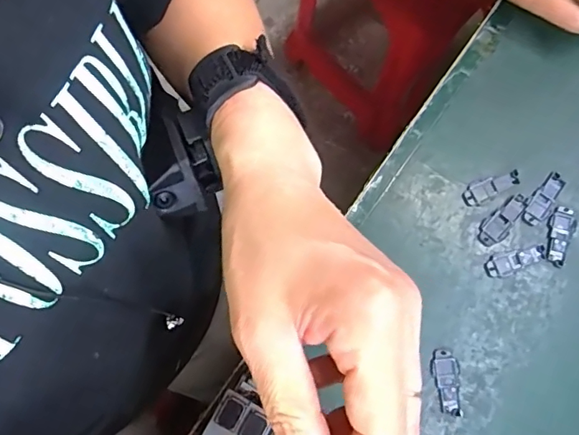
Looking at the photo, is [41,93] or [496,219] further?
[496,219]

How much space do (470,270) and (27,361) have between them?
0.857 feet

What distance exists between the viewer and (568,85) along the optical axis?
35.3 cm

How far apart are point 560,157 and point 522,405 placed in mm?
166

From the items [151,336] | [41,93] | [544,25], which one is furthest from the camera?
[544,25]

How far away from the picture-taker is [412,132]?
34.6 centimetres

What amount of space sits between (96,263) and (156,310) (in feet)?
0.30

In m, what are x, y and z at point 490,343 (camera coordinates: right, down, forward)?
(0.130, 0.081, 0.320)

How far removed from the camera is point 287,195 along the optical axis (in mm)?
199

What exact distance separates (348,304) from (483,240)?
0.20 m

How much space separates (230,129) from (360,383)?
0.12 m

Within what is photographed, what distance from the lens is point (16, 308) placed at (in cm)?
19.2

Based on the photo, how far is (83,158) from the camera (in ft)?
0.60

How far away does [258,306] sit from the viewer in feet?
0.59

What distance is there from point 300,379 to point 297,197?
7.0 cm

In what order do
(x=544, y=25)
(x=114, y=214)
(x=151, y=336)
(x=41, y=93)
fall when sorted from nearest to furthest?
(x=41, y=93) → (x=114, y=214) → (x=151, y=336) → (x=544, y=25)

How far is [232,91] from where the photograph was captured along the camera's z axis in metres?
0.23

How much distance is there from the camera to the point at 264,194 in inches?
7.79

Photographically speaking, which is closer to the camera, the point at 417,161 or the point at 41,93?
the point at 41,93

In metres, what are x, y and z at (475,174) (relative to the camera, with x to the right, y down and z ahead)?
(0.127, -0.029, 0.337)

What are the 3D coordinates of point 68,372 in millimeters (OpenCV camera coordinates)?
(-105, 74, 236)

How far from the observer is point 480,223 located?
13.11 inches
